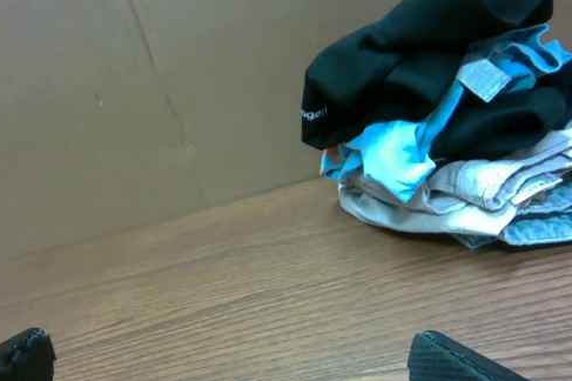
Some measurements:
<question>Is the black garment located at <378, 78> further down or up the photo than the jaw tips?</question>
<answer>up</answer>
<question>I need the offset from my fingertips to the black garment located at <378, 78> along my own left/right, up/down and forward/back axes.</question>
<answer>right: 13.7 centimetres, up: 3.6 centimetres, forward: 30.4 centimetres</answer>
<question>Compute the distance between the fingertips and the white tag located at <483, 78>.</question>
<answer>37.9 centimetres</answer>
